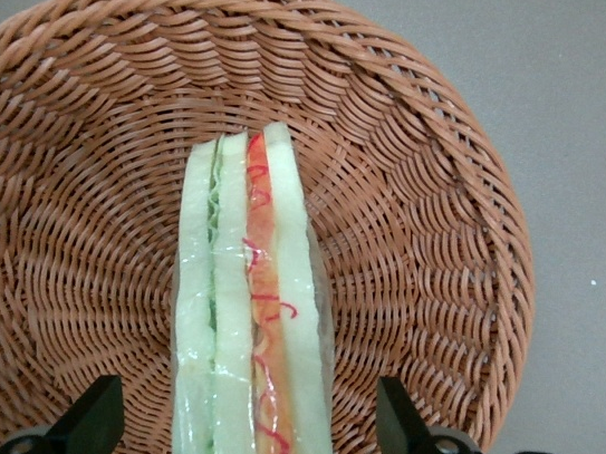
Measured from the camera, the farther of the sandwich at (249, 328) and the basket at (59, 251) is the basket.
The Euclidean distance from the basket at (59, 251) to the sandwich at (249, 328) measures 138 millimeters.
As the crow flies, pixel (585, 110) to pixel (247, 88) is 173 millimeters.
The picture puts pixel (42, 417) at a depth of 230 millimeters.
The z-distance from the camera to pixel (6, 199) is 209 millimeters.
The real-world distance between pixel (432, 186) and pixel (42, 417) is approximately 240 millimeters.
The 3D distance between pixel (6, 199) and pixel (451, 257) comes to 221 millimeters.
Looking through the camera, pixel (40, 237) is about 224 millimeters away.
